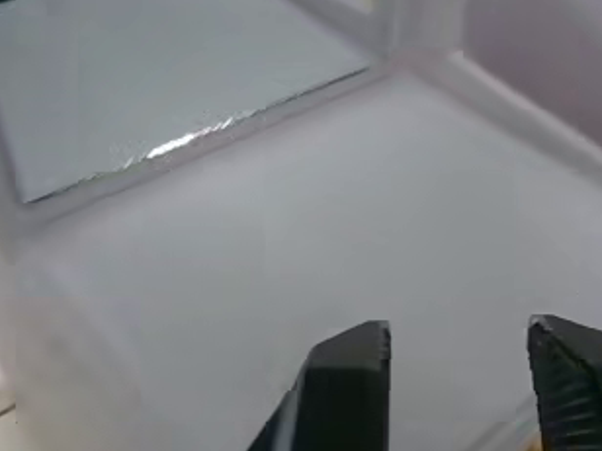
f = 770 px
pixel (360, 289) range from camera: 0.197 m
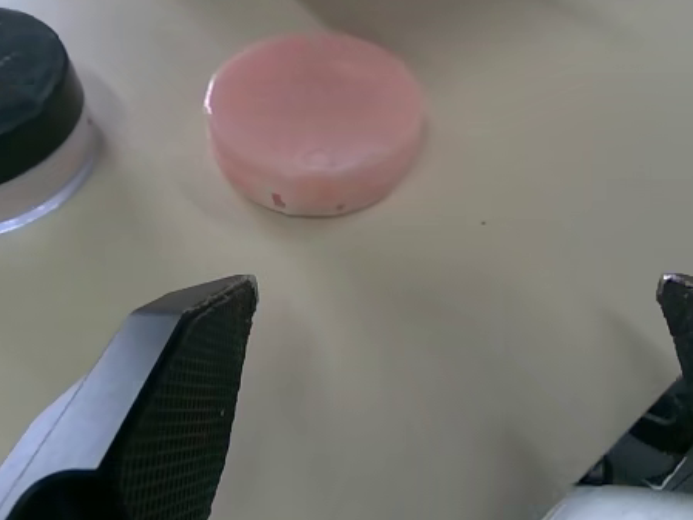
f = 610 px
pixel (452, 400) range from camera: 0.124 m
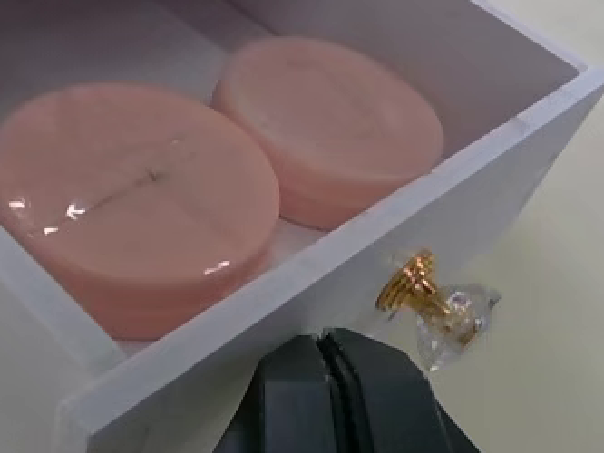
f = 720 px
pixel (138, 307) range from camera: 0.105 m
